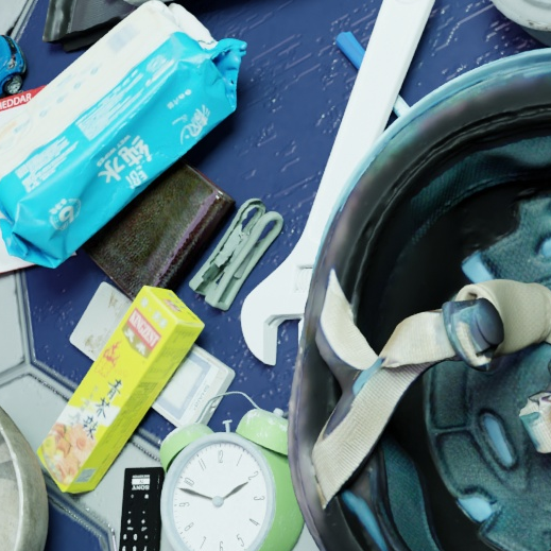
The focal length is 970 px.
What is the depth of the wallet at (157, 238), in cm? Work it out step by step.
Edges: (111, 281), (215, 185)
Real size ≈ 10.1 cm
Size in the image = sqrt((215 - 111)^2 + (281 - 185)^2) = 142 px
Distance = focal length * real size / size in the image = 970 * 10.1 / 142 = 69.0 cm
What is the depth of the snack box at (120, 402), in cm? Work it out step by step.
Edges: (179, 298), (58, 487)
Real size ≈ 14.9 cm
Size in the image = sqrt((179 - 58)^2 + (487 - 298)^2) = 224 px
Distance = focal length * real size / size in the image = 970 * 14.9 / 224 = 64.5 cm
